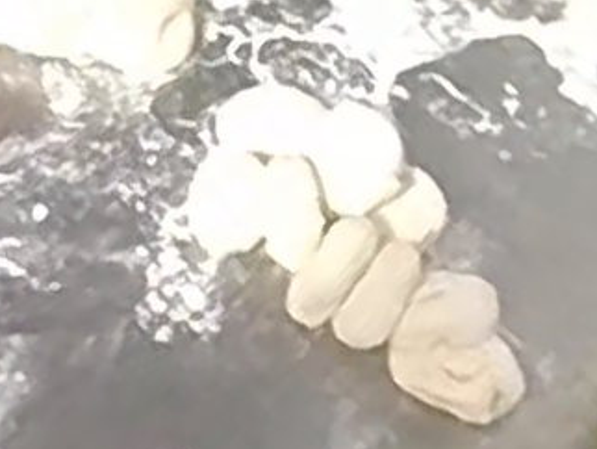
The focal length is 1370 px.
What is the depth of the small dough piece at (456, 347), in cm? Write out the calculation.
Edges: (464, 273), (464, 422)
Real size ≈ 8.1 cm
Size in the image = 422 − 273 = 149 px
Depth = focal length × real size ÷ size in the image = 1370 × 8.1 ÷ 149 = 74.5 cm
